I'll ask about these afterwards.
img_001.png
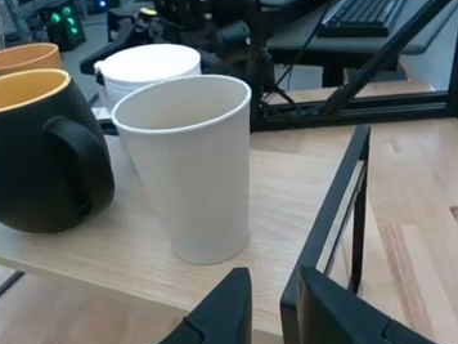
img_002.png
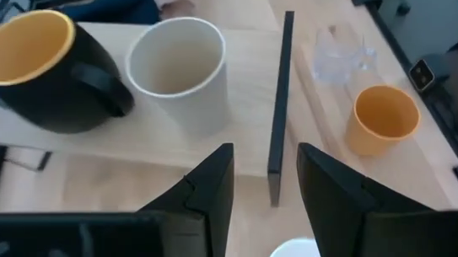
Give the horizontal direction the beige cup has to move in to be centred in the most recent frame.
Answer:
left
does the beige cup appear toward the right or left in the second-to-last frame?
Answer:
left
